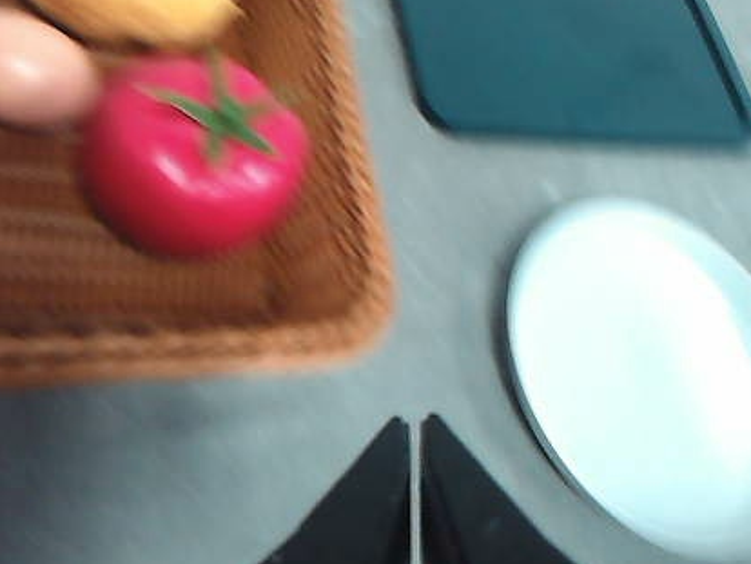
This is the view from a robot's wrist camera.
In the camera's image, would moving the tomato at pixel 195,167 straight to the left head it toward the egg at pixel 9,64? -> Yes
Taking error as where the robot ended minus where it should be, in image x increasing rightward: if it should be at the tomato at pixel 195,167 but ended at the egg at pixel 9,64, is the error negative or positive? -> Negative
